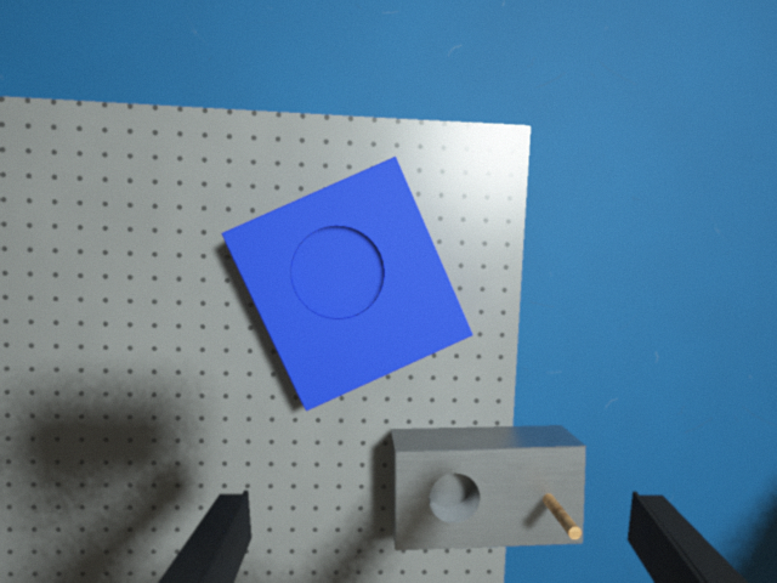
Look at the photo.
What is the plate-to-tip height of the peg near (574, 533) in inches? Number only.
1.1
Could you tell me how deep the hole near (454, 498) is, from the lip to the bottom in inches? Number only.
0.5
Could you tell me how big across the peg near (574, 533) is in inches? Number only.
0.2
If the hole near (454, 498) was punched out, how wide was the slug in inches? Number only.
0.9
